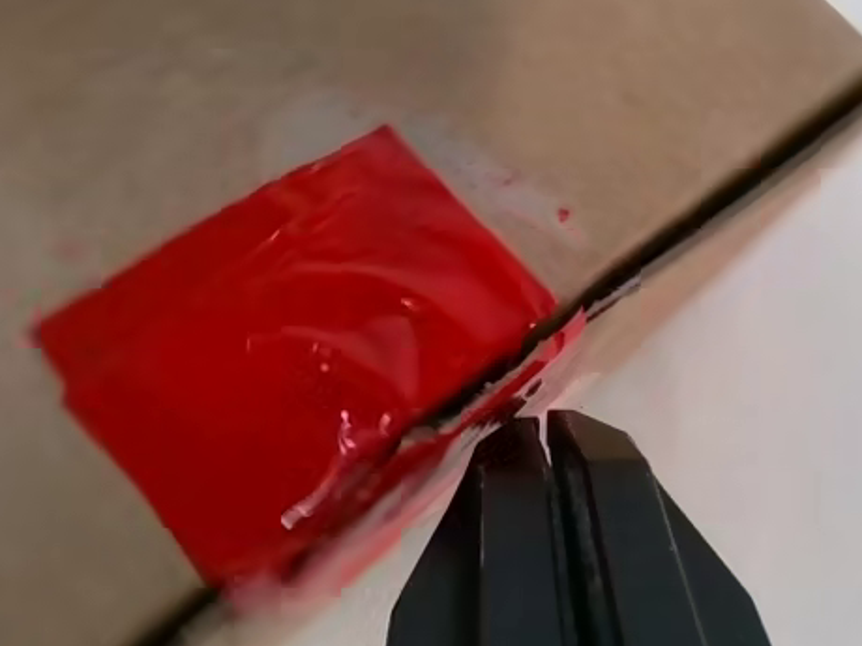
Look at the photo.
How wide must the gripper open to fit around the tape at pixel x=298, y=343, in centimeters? 4.2 cm
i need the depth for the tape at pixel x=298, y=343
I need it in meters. 0.067 m
